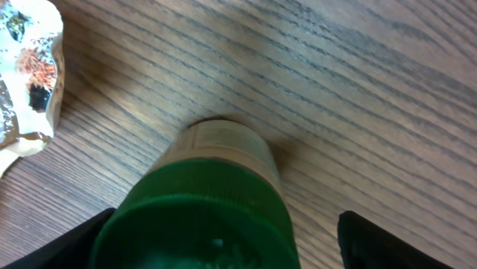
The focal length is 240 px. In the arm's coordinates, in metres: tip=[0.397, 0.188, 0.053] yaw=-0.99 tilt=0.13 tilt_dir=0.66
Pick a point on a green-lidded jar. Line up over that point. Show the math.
Green-lidded jar: pixel (201, 217)
Going straight down, the gripper lands at: (237, 162)
Error right in the picture ≈ -0.008 m
Error up in the picture ≈ 0.022 m, after correcting for the viewing angle (in raw pixels, the point is below the landing spot)
Picture right, in the arm's axes = (cos(yaw), sin(yaw)) = (cos(-0.99), sin(-0.99)) = (0.549, -0.836)
Picture up, in the arm's axes = (-sin(yaw), cos(yaw)) = (0.836, 0.549)
Move = error right × picture right + error up × picture up = -0.008 × (0.549, -0.836) + 0.022 × (0.836, 0.549) = (0.014, 0.019) m
Target = tip + move = (0.397, 0.188) + (0.014, 0.019) = (0.411, 0.207) m
Distance to move = √(0.014² + 0.019²) = 0.024 m
Already lined up (within 0.02 m)? 0.024 ≥ 0.02, so no
